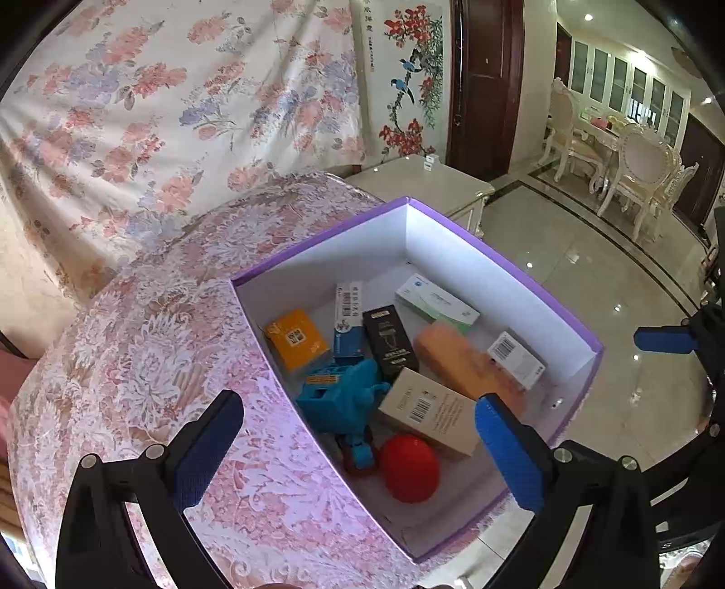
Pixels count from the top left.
The straight-line distance between the surface at 499,159 and the surface at 437,447 is 240.9 cm.
Compared with the surface at 345,73, the surface at 499,159 is farther from the lens by 114.8 cm.
From where the picture was taken, the surface at 436,258 is about 34.8 cm away.
